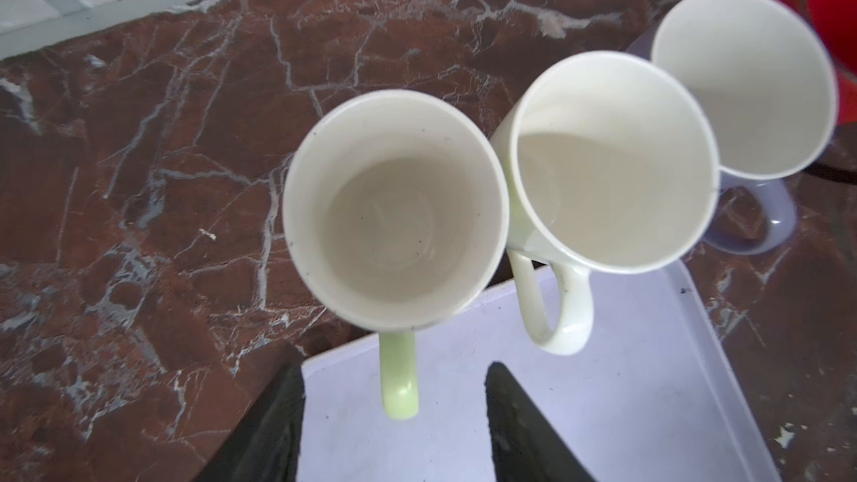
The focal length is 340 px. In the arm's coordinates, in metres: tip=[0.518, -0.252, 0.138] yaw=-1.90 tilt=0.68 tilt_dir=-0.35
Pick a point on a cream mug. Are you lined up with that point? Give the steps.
Cream mug: at (613, 157)
Going straight down, the gripper lands at: (394, 357)
Error right in the image: about 0.110 m
Error up in the image: about 0.081 m
Image right, in the arm's axes = (cos(yaw), sin(yaw)) = (cos(-1.90), sin(-1.90)) = (-0.323, -0.946)
Image up, in the arm's axes = (-sin(yaw), cos(yaw)) = (0.946, -0.323)
Move = error right * image right + error up * image up = 0.110 * (-0.323, -0.946) + 0.081 * (0.946, -0.323) = (0.041, -0.130) m
Target = tip + move = (0.518, -0.252) + (0.041, -0.130) = (0.559, -0.382) m
Length of the move = sqrt(0.041^2 + (-0.130)^2) = 0.136 m
Lined up (within 0.02 m)? 0.136 >= 0.02, so no
